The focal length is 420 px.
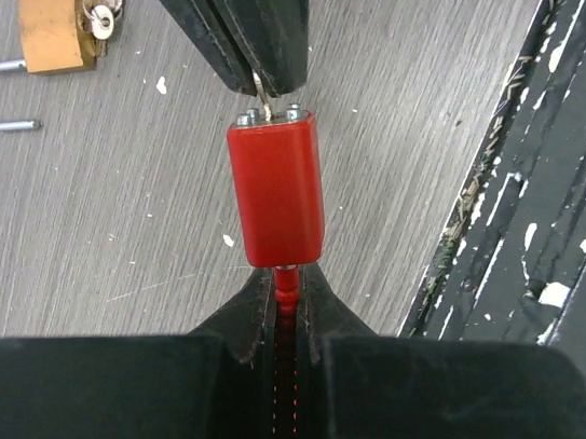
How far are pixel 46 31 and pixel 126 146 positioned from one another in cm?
8.5

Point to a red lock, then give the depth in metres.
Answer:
[277, 188], 0.087 metres

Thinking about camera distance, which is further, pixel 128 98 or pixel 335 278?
pixel 128 98

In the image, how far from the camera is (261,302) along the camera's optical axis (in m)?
0.10

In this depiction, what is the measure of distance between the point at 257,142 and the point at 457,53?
184 millimetres

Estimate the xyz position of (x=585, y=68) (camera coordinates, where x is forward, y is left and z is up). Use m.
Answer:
(0.210, -0.146, 0.076)

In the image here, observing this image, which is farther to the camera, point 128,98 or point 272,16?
point 128,98

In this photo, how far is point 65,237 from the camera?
29.2 centimetres

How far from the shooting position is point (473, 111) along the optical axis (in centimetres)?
22.4

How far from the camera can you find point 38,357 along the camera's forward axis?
33mm

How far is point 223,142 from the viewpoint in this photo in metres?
0.26

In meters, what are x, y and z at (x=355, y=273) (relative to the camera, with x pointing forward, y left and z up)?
(0.247, -0.036, -0.031)

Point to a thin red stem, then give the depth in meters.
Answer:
(285,284), 0.104 meters

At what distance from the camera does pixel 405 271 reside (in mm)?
240

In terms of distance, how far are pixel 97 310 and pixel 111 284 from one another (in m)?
0.02

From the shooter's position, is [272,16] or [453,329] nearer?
[272,16]

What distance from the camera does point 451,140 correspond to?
0.23 metres

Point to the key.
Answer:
(259, 85)

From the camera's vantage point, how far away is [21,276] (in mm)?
304
